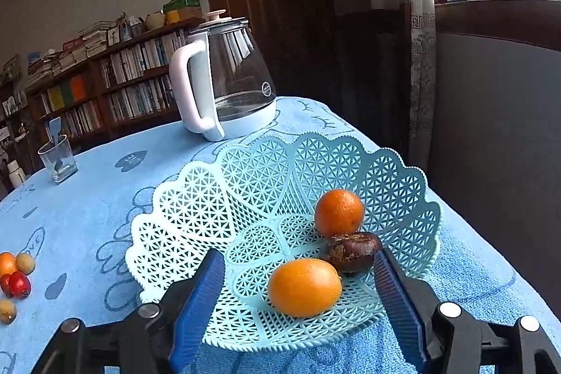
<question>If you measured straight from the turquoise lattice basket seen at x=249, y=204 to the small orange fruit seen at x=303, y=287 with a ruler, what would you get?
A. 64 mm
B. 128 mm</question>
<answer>B</answer>
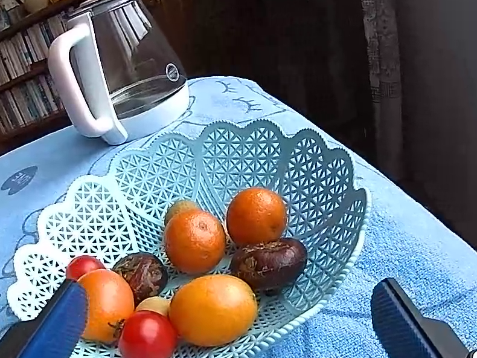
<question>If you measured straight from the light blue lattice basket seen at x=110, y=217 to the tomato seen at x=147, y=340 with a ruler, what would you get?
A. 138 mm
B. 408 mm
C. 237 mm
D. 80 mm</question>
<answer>A</answer>
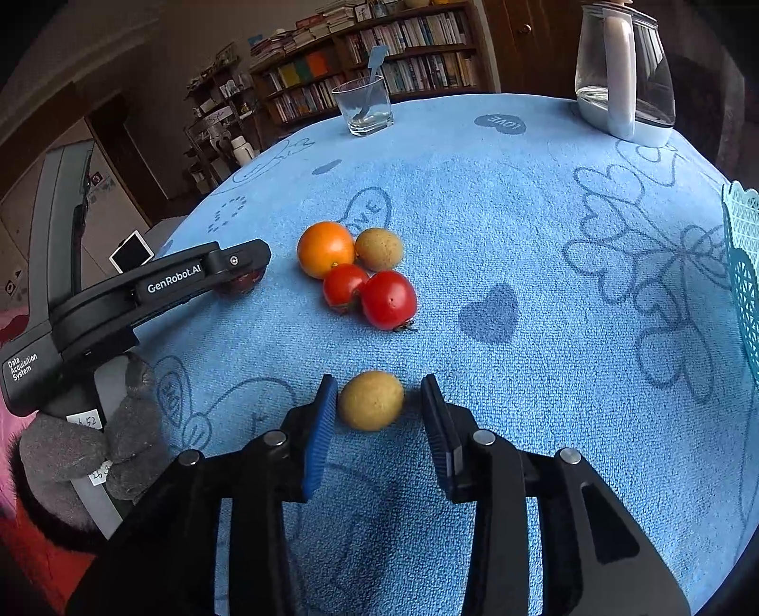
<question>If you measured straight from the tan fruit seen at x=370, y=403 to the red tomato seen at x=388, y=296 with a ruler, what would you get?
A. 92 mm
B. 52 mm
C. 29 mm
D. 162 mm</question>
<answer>B</answer>
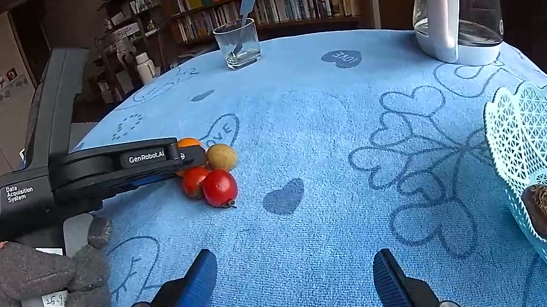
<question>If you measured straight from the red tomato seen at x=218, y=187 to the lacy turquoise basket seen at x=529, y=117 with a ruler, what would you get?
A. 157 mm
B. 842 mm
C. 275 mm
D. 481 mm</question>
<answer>C</answer>
